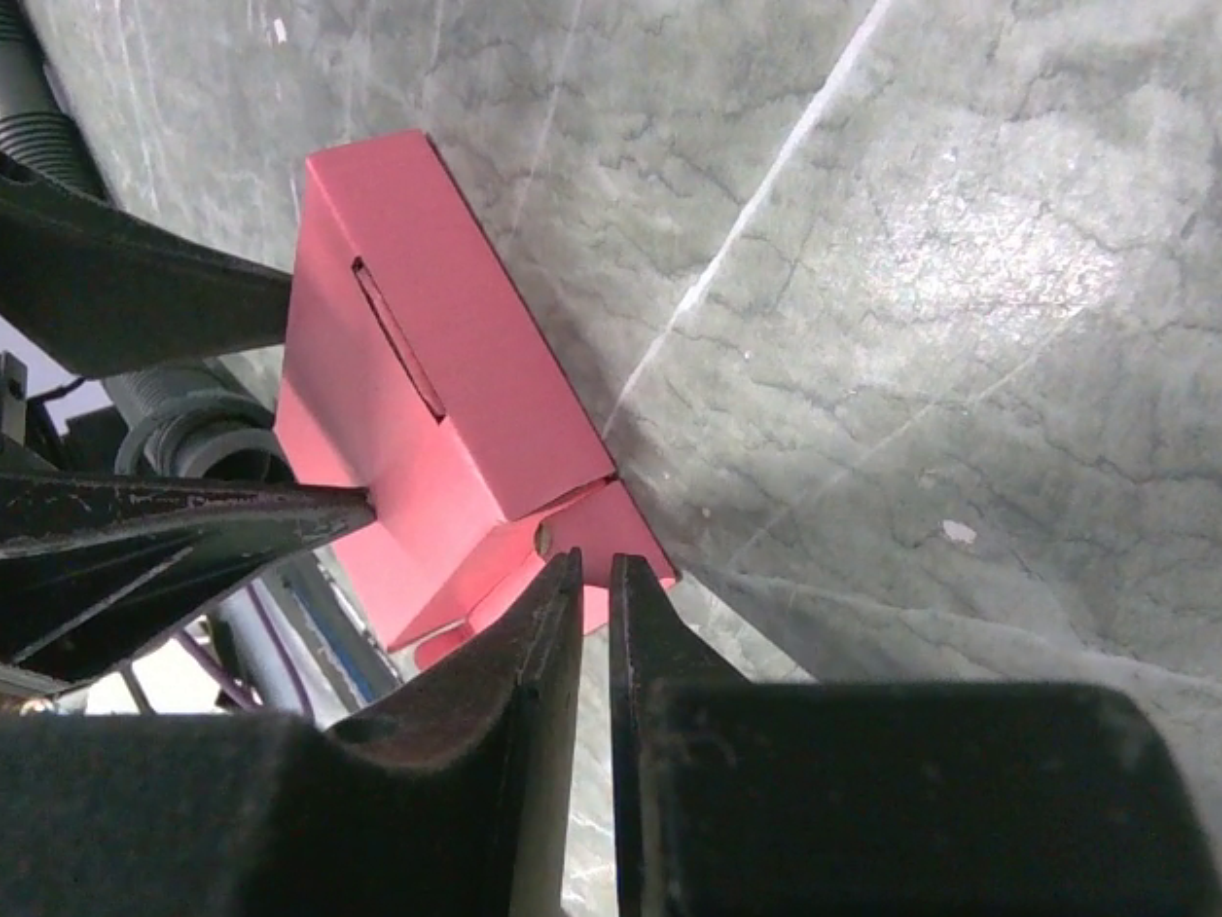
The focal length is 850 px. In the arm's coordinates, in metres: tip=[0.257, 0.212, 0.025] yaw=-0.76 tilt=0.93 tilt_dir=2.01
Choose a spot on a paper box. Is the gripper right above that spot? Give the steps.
Paper box: pixel (415, 390)
Going straight down, the gripper lands at: (665, 536)
Gap right in the picture ≈ -0.045 m
Gap up in the picture ≈ 0.020 m
Picture right, in the arm's axes = (cos(yaw), sin(yaw)) = (cos(-0.76), sin(-0.76)) = (0.725, -0.689)
Picture up, in the arm's axes = (-sin(yaw), cos(yaw)) = (0.689, 0.725)
Move = gap right · picture right + gap up · picture up = -0.045 · (0.725, -0.689) + 0.020 · (0.689, 0.725) = (-0.019, 0.046) m
Target = tip + move = (0.257, 0.212) + (-0.019, 0.046) = (0.238, 0.258) m
Distance to move = √((-0.019)² + 0.046²) = 0.050 m
Lined up (within 0.02 m)? 0.050 ≥ 0.02, so no
